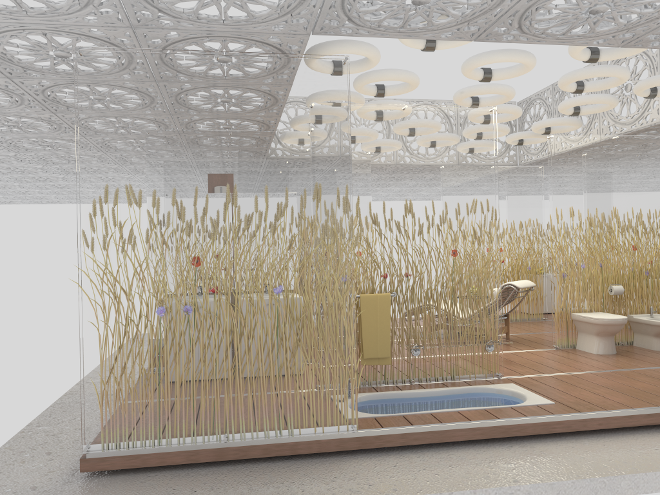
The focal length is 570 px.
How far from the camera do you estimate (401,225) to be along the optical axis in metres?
5.30

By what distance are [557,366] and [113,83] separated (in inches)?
195

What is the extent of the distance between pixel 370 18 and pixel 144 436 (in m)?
3.12

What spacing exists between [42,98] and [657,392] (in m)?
6.18

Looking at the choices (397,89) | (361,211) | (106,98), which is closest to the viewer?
(106,98)

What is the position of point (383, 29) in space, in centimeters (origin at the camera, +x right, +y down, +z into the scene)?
(37, -152, 397)

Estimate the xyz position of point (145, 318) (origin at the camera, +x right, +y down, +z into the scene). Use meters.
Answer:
(-1.19, 0.46, 3.71)

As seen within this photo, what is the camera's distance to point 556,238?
6.92 metres

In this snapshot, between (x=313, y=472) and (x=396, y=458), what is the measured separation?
0.60 metres

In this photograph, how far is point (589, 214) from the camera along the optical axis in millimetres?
7001

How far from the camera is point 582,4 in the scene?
11.9ft

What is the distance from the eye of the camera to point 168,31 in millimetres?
3921

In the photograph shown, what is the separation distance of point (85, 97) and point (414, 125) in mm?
2889

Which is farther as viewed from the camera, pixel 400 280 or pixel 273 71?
pixel 400 280

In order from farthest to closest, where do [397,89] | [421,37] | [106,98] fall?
[397,89]
[421,37]
[106,98]

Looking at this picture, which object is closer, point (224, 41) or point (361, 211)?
point (224, 41)

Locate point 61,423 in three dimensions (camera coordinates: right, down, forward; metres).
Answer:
(-2.30, 1.51, 4.89)

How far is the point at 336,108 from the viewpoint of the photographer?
394 cm

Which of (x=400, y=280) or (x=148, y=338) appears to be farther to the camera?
(x=400, y=280)

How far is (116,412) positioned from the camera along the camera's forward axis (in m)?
3.67

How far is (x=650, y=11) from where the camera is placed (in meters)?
3.78

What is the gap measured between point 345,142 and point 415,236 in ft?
5.44

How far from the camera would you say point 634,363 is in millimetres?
6034
